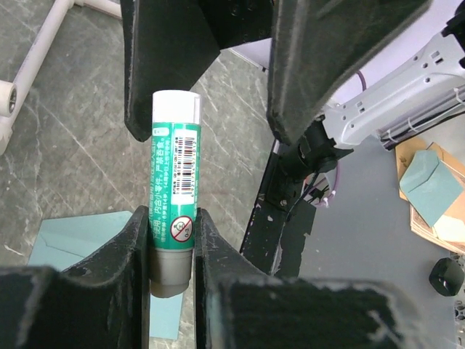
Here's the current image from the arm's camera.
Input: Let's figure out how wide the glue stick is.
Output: Roughly 1.8 centimeters.
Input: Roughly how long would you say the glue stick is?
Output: Roughly 7.8 centimeters.
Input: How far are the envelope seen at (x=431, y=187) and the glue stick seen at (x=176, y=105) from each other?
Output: Roughly 92.6 centimeters.
